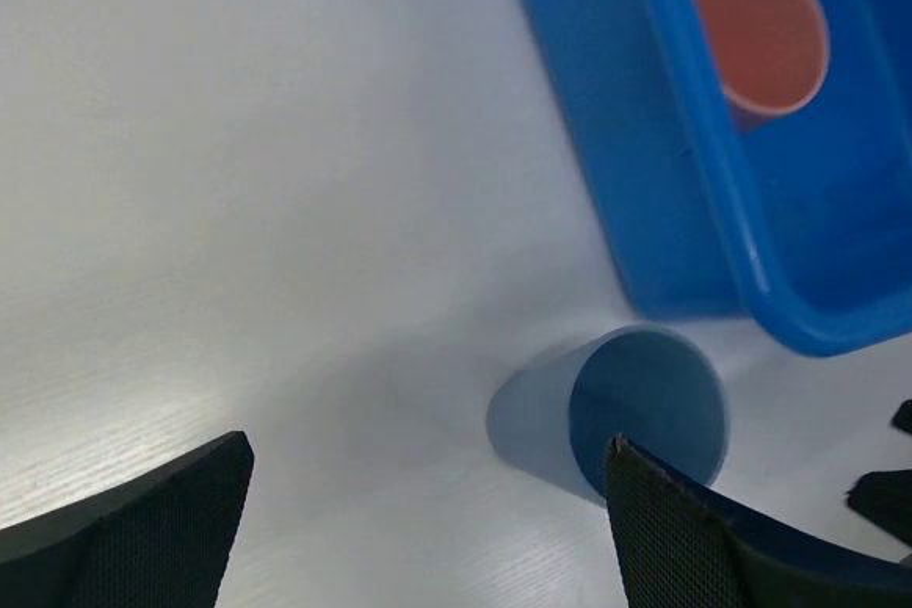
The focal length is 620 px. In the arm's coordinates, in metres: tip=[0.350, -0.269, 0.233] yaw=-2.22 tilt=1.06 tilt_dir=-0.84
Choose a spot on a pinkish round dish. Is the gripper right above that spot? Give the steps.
Pinkish round dish: pixel (762, 49)
Spot straight below the gripper: (319, 455)
Error right in the picture ~ 0.202 m
Error up in the picture ~ 0.209 m
Picture right, in the arm's axes = (cos(yaw), sin(yaw)) = (cos(-2.22), sin(-2.22)) = (-0.605, -0.797)
Picture up, in the arm's axes = (-sin(yaw), cos(yaw)) = (0.797, -0.605)
Move = error right * picture right + error up * picture up = 0.202 * (-0.605, -0.797) + 0.209 * (0.797, -0.605) = (0.044, -0.287) m
Target = tip + move = (0.350, -0.269) + (0.044, -0.287) = (0.394, -0.556) m
Distance to move = sqrt(0.044**2 + (-0.287)**2) = 0.290 m
Lined up (within 0.02 m)? 0.290 >= 0.02, so no
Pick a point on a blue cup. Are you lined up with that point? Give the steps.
Blue cup: pixel (644, 409)
Spot straight below the gripper: (319, 455)
Error right in the picture ~ 0.163 m
Error up in the picture ~ 0.026 m
Picture right, in the arm's axes = (cos(yaw), sin(yaw)) = (cos(-2.22), sin(-2.22)) = (-0.605, -0.797)
Picture up, in the arm's axes = (-sin(yaw), cos(yaw)) = (0.797, -0.605)
Move = error right * picture right + error up * picture up = 0.163 * (-0.605, -0.797) + 0.026 * (0.797, -0.605) = (-0.078, -0.146) m
Target = tip + move = (0.350, -0.269) + (-0.078, -0.146) = (0.272, -0.415) m
Distance to move = sqrt((-0.078)**2 + (-0.146)**2) = 0.166 m
Lined up (within 0.02 m)? 0.166 >= 0.02, so no
